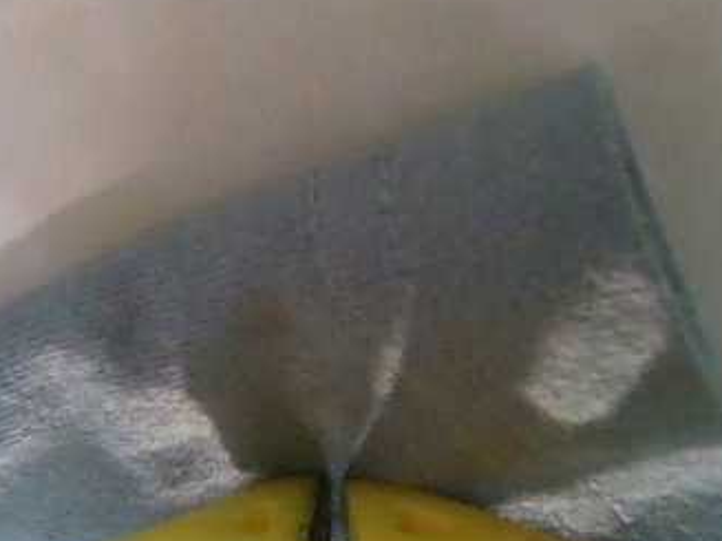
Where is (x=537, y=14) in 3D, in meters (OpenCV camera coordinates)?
(0.013, -0.019, 0.063)

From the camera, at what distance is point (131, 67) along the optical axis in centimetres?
6.9

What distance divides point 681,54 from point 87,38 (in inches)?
1.81

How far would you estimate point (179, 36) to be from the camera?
0.067 m

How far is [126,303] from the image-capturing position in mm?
80

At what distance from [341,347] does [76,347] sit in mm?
25

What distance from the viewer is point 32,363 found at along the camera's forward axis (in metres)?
0.084

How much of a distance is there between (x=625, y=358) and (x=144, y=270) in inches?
1.70

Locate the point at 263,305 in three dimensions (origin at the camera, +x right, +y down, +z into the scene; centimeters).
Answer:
(-0.9, 0.3, 7.8)

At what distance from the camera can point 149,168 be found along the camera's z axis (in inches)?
2.93

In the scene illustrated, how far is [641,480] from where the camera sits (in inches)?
3.36

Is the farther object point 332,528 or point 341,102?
point 332,528

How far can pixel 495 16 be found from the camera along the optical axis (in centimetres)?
6.3

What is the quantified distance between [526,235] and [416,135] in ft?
0.041

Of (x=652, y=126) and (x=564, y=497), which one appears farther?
(x=564, y=497)

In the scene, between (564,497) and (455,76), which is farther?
(564,497)

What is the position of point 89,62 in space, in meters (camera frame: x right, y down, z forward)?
(-0.022, -0.017, 0.069)

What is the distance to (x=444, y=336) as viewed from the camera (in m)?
0.078

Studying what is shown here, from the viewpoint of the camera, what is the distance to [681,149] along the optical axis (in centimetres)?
6.8

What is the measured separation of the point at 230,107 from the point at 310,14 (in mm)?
11
